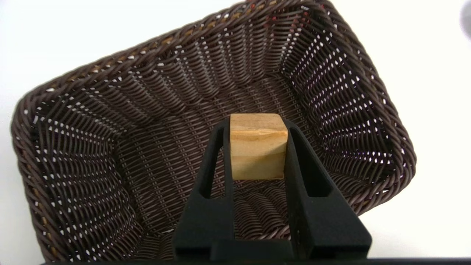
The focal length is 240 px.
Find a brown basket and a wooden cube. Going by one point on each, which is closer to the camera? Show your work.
Brown basket: pixel (386, 121), depth ≈ 19.5 cm
Wooden cube: pixel (258, 147), depth ≈ 10.5 cm
Compare the depths: 10.5 < 19.5
Answer: wooden cube
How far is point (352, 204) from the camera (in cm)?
18.4
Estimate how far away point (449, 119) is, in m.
0.296
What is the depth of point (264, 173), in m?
0.110
